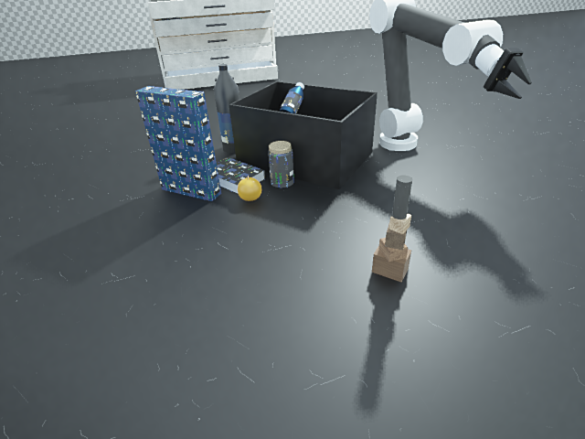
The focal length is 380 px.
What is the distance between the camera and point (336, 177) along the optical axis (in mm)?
1179

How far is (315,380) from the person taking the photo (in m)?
0.663

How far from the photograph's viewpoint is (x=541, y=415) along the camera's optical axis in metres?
0.598

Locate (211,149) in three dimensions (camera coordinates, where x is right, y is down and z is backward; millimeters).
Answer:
(-237, -205, -1110)

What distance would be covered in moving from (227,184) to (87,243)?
0.433 m

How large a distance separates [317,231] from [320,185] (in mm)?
252

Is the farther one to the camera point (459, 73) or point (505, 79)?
point (459, 73)

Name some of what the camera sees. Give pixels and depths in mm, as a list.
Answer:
- box [180, 141]: 1090 mm
- block [395, 239]: 802 mm
- book [236, 173]: 1245 mm

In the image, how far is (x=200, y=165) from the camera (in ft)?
3.636

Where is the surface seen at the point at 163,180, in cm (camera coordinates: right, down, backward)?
(-41.5, -12.5, -121.7)

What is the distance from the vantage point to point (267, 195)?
1.187 meters

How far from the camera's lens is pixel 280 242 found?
3.238 feet

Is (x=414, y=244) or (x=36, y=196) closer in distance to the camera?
(x=414, y=244)

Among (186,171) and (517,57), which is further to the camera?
(186,171)

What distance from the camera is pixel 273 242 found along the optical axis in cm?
98.8

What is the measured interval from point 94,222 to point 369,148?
93.2 cm

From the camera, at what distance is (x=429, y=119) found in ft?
5.448

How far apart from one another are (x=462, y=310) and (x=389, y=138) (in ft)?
2.652
